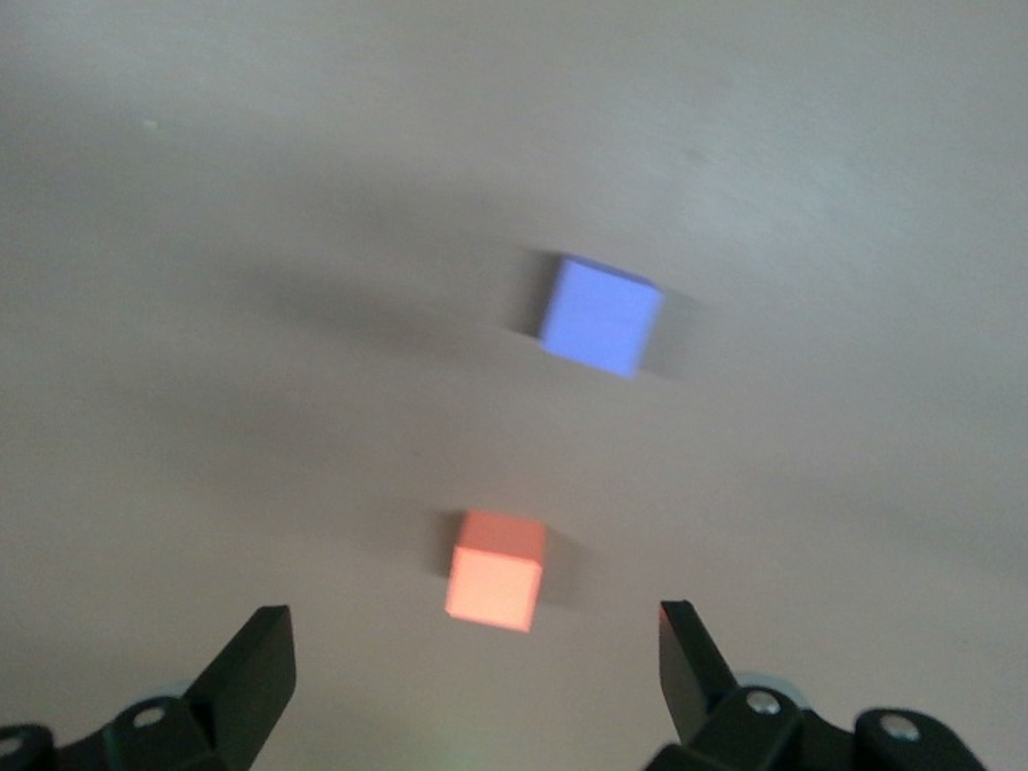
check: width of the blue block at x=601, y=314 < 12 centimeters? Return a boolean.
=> true
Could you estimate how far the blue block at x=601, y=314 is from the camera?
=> ~0.395 meters
